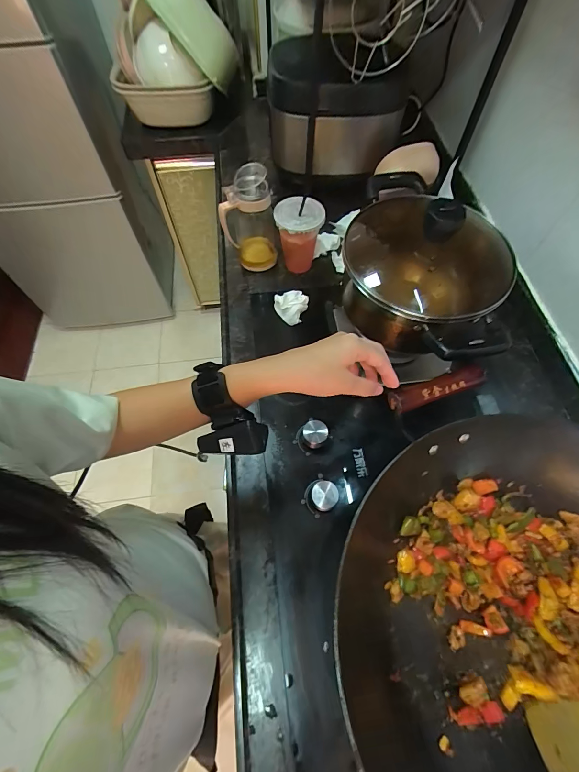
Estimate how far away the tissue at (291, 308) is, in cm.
63.8
